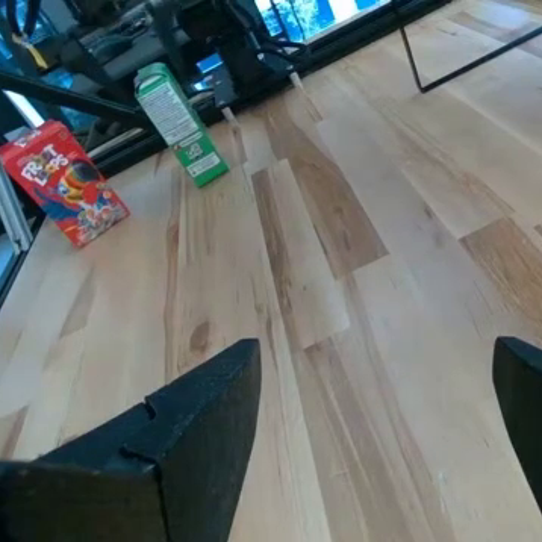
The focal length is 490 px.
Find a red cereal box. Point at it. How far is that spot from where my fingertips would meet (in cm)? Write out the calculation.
Where the fingertips would meet: at (383, 355), depth ~ 10.9 cm
Red cereal box: at (46, 159), depth ~ 52.4 cm
Forward = object depth - fingertip depth = 52.4 - 10.9 = 41.5 cm
Right of the fingertips ~ -32.3 cm
Down from the fingertips ~ -14.0 cm
Total distance = sqrt(forward**2 + right**2 + down**2) = sqrt(41.5**2 + (-32.3)**2 + (-14.0)**2) = 54.4 cm
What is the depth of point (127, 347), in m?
0.396
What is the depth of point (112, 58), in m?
1.112
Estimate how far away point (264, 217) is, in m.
0.463
